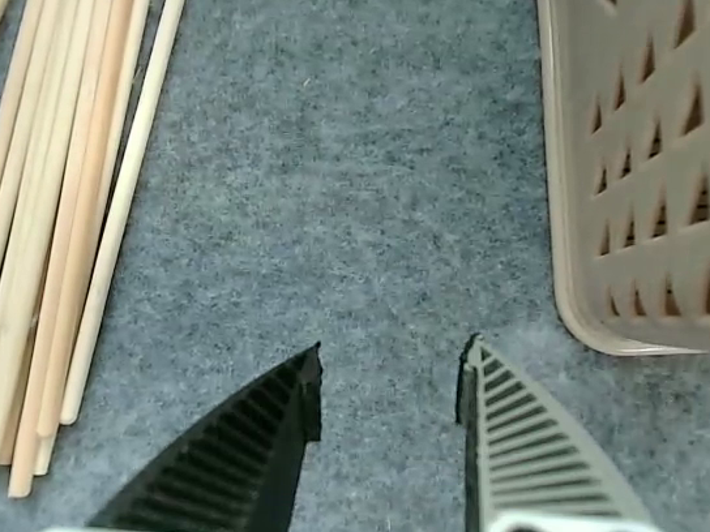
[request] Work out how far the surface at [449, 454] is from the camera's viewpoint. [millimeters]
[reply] 173
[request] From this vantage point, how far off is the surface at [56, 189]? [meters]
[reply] 0.183
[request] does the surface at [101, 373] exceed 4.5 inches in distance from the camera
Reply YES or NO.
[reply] YES
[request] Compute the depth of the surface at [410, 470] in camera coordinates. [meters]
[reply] 0.173
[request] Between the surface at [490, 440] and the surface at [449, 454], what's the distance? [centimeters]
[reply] 8.0
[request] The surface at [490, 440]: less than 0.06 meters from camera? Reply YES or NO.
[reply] NO
